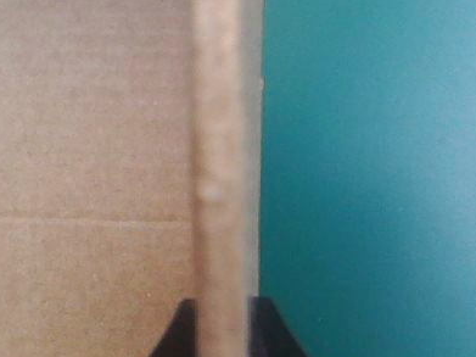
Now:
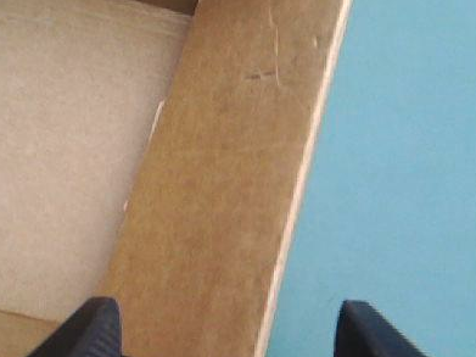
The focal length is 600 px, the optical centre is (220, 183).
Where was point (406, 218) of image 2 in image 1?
out of view
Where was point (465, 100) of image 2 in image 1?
out of view
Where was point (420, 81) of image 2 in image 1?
out of view
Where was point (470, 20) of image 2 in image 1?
out of view
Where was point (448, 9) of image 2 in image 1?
out of view
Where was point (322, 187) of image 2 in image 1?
[462, 193]
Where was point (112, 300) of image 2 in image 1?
on the gripper
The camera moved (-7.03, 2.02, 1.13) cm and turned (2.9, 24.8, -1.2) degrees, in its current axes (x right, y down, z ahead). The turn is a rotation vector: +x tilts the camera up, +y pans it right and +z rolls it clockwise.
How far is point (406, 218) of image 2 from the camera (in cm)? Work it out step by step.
Match in image 1: out of view, so can't triangulate
Depth by eye ≈ 31.2 cm
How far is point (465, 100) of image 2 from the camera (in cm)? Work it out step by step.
Match in image 1: out of view, so can't triangulate
Depth by eye ≈ 32.9 cm
